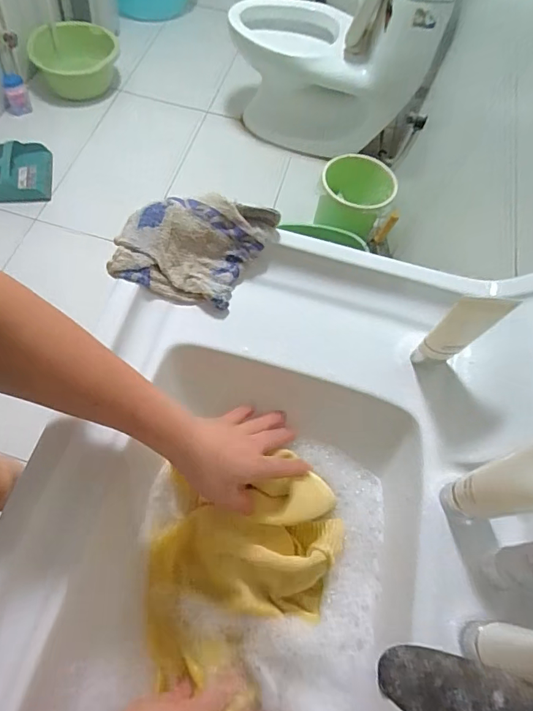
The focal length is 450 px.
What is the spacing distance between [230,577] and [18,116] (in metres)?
2.08

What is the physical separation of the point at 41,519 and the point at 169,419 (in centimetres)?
14.8

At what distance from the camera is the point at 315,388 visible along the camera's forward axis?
51.1 centimetres

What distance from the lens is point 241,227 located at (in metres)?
0.53

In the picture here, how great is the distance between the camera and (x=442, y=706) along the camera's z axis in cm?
25.8

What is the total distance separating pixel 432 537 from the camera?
45.4cm

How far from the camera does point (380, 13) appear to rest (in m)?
1.52

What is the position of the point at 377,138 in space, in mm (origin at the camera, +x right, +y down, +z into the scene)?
(396, -823, 1806)

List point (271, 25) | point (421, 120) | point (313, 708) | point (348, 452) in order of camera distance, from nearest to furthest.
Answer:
point (313, 708)
point (348, 452)
point (421, 120)
point (271, 25)

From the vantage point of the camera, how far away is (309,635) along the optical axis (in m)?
0.45

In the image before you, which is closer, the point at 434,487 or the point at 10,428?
the point at 434,487

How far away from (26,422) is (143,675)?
0.69 meters

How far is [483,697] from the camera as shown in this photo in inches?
10.45

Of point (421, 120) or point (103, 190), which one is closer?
point (421, 120)

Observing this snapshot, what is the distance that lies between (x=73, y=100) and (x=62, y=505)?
2088 mm

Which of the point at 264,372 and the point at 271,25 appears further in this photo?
the point at 271,25

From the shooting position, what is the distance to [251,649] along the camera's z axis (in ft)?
1.48

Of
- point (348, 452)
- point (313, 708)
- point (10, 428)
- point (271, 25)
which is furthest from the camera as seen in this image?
point (271, 25)

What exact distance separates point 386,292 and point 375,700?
40.1cm

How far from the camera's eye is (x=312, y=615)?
0.47 m

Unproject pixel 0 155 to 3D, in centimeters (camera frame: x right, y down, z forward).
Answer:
(-102.7, -77.0, 160.0)

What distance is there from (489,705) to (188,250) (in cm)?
45.7

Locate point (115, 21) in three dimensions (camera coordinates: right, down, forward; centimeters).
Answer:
(-77.2, -167.4, 218.1)
